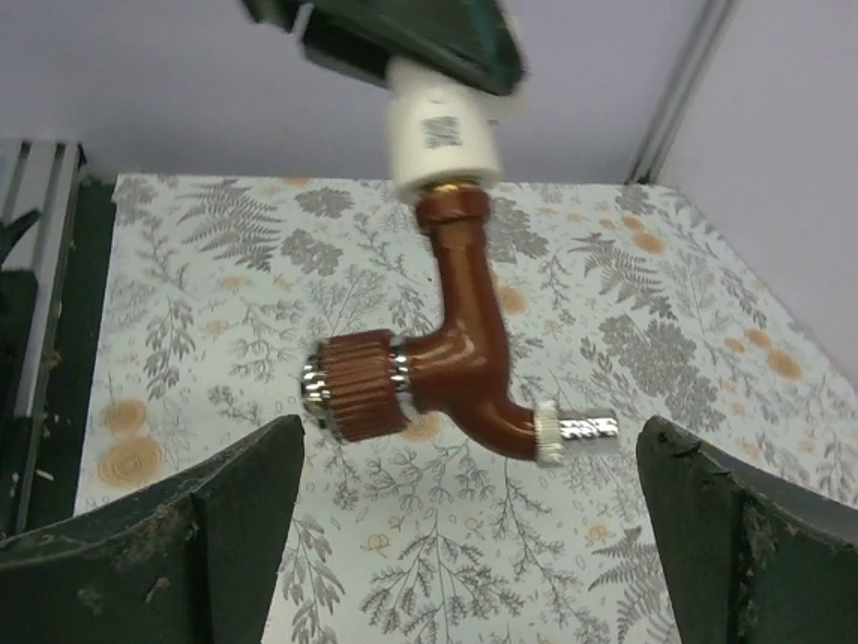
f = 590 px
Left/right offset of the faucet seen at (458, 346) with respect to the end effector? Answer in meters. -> Around 0.004 m to the left.
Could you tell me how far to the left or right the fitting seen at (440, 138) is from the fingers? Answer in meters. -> From here, 0.009 m to the left.
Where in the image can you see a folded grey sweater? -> I don't see any folded grey sweater in this image.
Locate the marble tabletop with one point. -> I'd need a view that shows the marble tabletop, and this one doesn't.
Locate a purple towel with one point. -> This photo doesn't show any purple towel.
